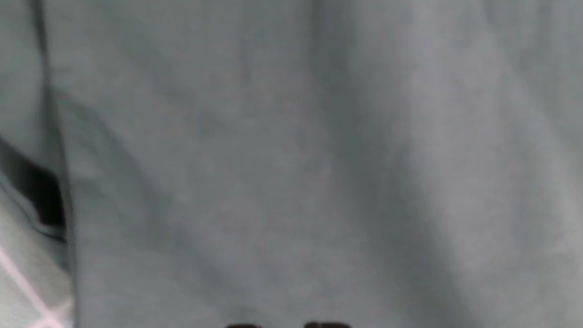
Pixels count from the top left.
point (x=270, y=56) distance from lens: 26 centimetres.
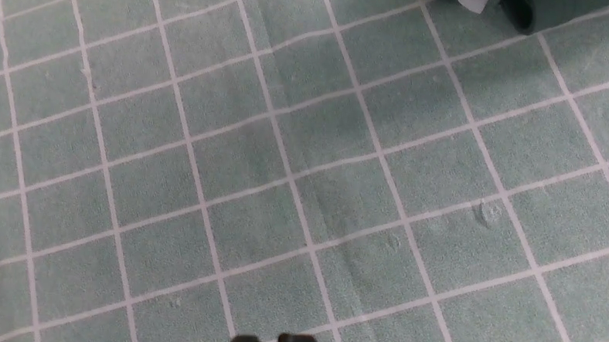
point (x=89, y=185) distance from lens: 37 centimetres.
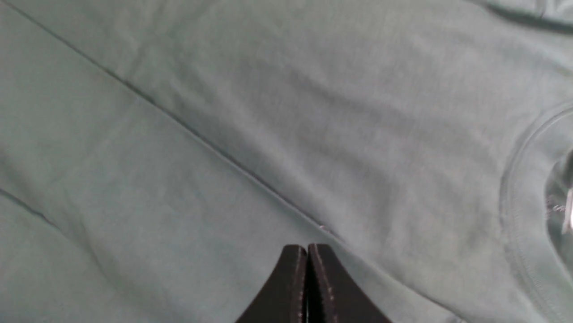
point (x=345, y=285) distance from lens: 9 centimetres.
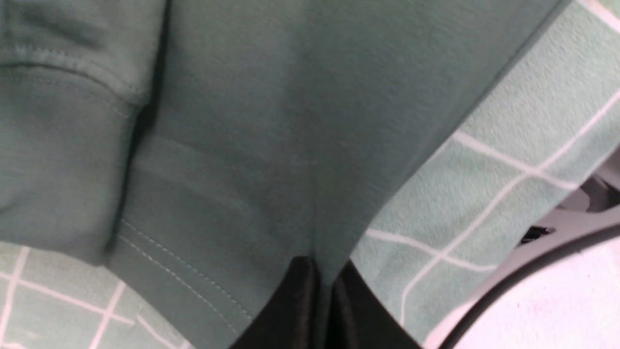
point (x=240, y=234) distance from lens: 13 centimetres.
